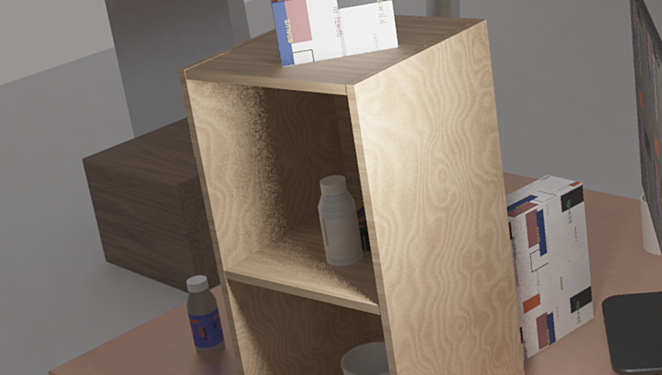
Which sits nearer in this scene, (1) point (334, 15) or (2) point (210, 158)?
(1) point (334, 15)

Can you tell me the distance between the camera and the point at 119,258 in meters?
3.938

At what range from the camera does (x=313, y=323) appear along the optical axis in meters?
1.645

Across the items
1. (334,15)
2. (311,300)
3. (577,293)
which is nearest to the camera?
(334,15)

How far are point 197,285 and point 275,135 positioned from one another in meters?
0.377

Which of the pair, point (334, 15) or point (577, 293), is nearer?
point (334, 15)

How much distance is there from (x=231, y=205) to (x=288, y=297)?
0.551 feet

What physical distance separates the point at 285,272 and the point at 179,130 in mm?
2576

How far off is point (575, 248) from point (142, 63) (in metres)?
2.731

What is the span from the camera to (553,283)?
5.663 ft

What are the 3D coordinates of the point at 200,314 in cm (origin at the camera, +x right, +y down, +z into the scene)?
(-19.1, 18.6, 184.2)

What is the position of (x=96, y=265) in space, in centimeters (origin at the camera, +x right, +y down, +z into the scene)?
(-74.6, 24.7, 400.4)

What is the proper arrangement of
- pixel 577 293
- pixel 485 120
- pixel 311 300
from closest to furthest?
pixel 485 120 → pixel 311 300 → pixel 577 293

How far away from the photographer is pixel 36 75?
6474 mm

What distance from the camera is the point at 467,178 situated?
4.705 ft

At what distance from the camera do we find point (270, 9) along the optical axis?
23.251 feet

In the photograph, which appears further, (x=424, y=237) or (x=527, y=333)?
(x=527, y=333)

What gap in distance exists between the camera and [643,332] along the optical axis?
1.722m

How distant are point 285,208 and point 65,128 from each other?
4079 millimetres

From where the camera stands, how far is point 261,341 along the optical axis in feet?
5.154

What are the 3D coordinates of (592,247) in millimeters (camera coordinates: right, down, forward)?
(419, 96, 2020)

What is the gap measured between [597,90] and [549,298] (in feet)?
10.783

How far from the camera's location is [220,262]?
1503 mm
